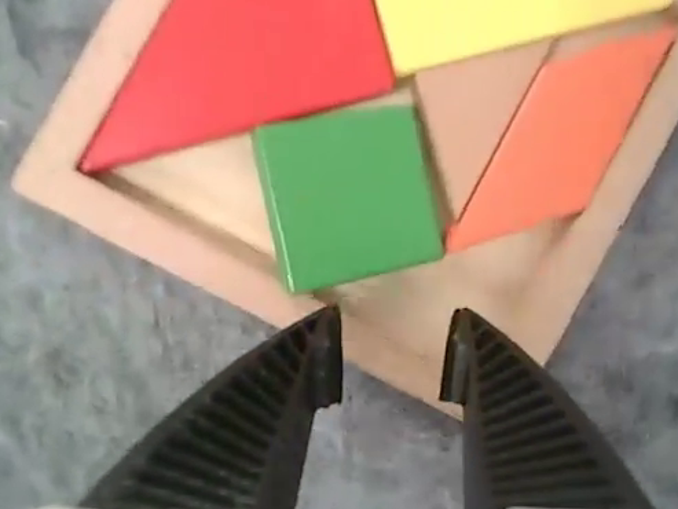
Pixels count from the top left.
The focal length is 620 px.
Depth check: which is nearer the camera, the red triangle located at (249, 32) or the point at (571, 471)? point at (571, 471)
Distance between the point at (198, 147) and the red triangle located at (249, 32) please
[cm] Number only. 2.8
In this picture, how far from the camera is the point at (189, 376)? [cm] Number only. 15.0
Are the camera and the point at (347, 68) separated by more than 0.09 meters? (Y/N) Y.
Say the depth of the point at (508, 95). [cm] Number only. 14.5
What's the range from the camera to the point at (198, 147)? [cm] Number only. 14.3
